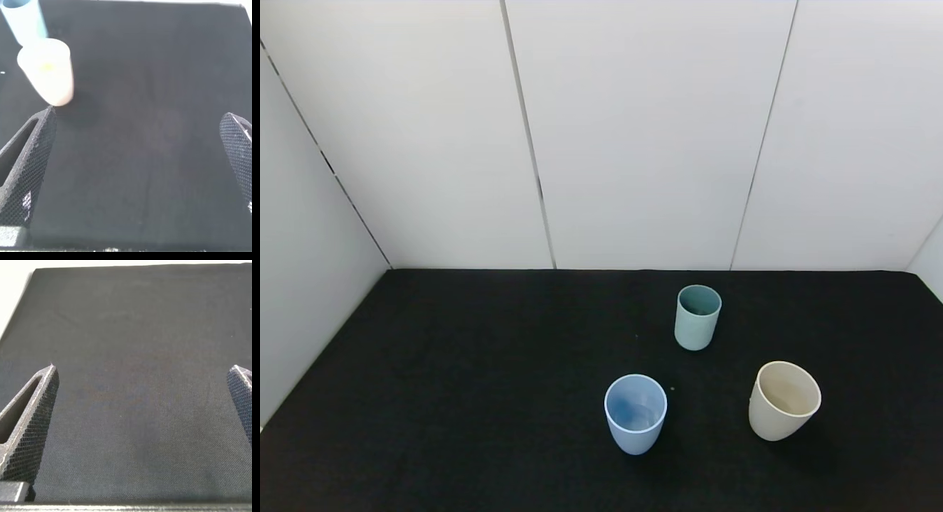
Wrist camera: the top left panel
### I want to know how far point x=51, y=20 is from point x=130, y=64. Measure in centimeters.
26.0 cm

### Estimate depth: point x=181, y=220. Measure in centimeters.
32.7 cm

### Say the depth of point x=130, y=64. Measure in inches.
19.6 in

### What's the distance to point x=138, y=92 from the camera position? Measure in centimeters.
45.3 cm

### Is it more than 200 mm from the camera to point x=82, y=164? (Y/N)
Y

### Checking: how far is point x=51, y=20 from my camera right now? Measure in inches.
23.0 in

